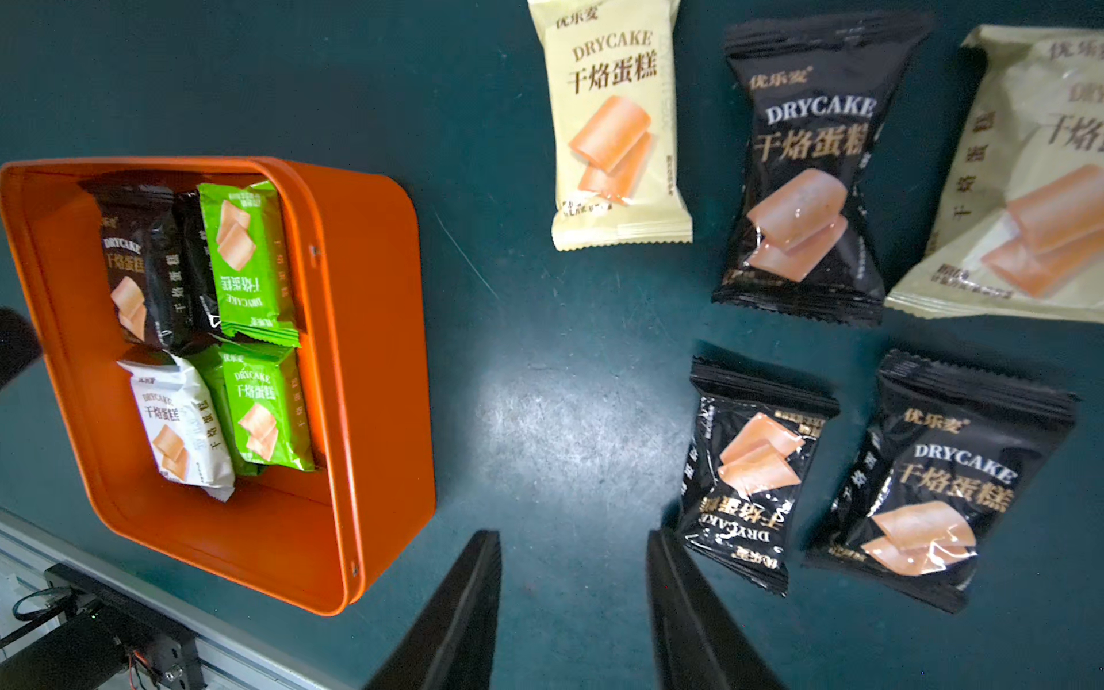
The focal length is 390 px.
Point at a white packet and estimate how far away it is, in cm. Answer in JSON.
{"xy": [170, 391], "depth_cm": 21.4}
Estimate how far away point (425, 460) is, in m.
0.208
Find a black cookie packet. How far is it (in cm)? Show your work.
Position in the image: (761, 420)
Endpoints: (715, 560), (767, 380)
Size in pixels = sqrt((767 - 715)^2 + (560 - 380)^2) = 187 px
Actual size ≈ 7.6 cm
Depth = focal length * actual size / size in pixels = 390 * 7.6 / 187 = 15.9 cm
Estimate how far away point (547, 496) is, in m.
0.201
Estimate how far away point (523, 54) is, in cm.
15.7
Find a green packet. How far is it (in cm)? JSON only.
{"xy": [243, 223], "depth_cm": 18.6}
